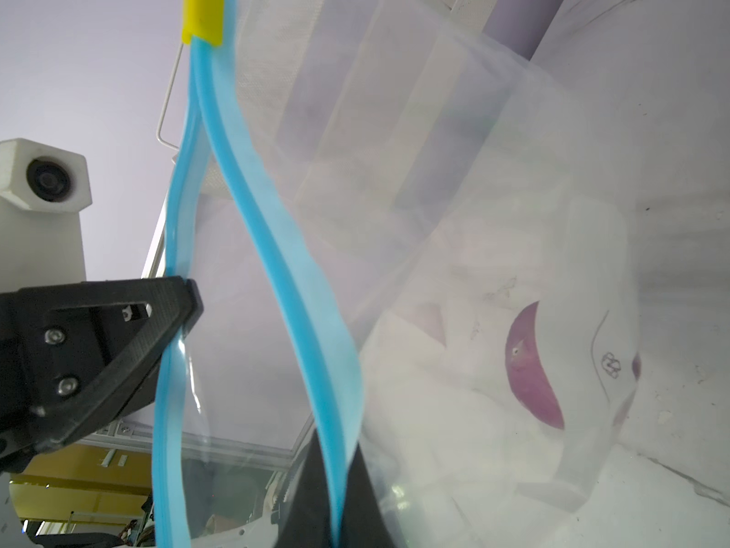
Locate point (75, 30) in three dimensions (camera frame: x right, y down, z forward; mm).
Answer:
(-353, -277, 328)

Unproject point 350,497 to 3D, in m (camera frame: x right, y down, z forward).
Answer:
(-0.004, 0.045, 0.067)

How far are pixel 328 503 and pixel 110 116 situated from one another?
1.688 feet

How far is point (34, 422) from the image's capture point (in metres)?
0.12

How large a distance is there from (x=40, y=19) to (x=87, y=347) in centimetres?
44.7

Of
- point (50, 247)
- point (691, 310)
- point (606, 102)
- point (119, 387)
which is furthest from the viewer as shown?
point (606, 102)

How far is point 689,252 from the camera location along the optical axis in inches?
10.27

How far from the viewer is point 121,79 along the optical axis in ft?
1.18

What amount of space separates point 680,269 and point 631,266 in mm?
30

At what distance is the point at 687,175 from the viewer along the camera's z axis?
0.28 metres

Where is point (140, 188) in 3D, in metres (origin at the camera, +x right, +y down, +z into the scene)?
(-0.330, -0.118, 0.414)

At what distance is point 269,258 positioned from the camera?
0.232ft

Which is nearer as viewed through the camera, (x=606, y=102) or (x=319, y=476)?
(x=319, y=476)

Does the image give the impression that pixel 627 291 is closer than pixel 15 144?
No

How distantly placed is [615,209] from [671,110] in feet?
0.29

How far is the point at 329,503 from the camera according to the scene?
0.220 feet

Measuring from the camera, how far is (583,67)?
1.279 ft

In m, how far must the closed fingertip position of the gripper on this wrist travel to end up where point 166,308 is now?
0.08

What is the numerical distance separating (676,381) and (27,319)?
388 mm

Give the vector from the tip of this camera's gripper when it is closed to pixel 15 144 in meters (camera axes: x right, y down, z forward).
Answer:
(-0.154, -0.105, 0.031)

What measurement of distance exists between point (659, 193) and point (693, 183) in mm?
20

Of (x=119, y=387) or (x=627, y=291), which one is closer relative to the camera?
(x=119, y=387)

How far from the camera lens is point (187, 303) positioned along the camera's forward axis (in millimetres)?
119

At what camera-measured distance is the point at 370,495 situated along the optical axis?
0.07 m

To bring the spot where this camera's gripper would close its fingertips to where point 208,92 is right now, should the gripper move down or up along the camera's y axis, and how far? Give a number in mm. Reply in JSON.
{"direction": "up", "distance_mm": 95}

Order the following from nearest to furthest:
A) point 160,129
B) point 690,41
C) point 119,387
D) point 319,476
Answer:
point 319,476, point 119,387, point 690,41, point 160,129

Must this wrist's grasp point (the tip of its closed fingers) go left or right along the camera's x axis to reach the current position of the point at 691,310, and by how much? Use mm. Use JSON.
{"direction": "right", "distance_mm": 245}
